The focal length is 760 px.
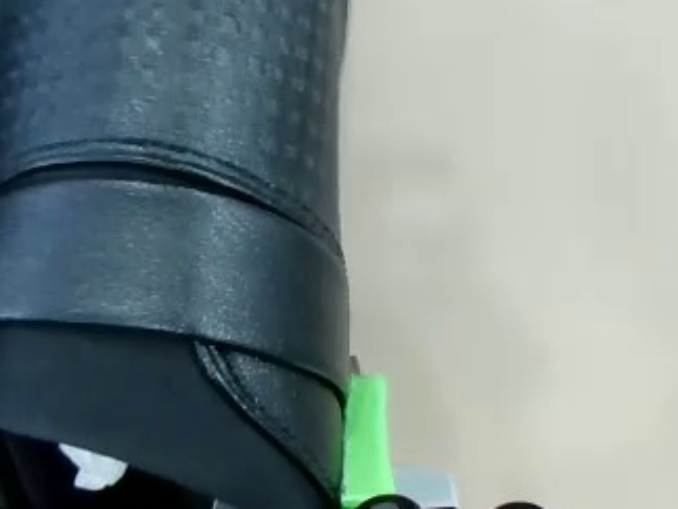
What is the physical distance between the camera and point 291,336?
11.0 centimetres

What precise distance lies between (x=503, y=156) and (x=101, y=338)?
27.4 cm

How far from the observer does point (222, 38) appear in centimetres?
11.3

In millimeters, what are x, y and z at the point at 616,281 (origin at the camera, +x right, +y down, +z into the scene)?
(131, 14, 343)

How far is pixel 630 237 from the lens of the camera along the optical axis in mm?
343

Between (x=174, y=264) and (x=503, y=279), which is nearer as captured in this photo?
(x=174, y=264)

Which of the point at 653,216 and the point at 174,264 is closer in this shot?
the point at 174,264

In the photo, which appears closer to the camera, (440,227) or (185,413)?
(185,413)

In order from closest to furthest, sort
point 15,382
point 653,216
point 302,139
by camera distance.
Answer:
point 15,382 → point 302,139 → point 653,216

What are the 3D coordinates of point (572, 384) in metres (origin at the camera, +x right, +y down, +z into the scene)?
(0.109, 0.062, 0.343)

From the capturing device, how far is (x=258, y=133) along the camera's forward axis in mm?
114

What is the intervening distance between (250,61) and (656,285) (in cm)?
28.6

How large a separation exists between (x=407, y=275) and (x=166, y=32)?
0.800 feet

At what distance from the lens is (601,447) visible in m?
0.342

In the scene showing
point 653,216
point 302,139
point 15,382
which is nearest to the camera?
point 15,382

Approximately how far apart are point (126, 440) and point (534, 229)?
27.7 centimetres

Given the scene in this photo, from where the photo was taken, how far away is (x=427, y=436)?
343 mm

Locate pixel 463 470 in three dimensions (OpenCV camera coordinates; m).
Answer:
(0.058, 0.101, 0.343)

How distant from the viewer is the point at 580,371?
1.124 feet

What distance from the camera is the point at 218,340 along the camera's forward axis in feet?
0.336

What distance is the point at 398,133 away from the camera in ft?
1.127

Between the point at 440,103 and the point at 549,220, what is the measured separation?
7.4 cm

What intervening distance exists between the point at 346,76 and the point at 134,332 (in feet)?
0.863
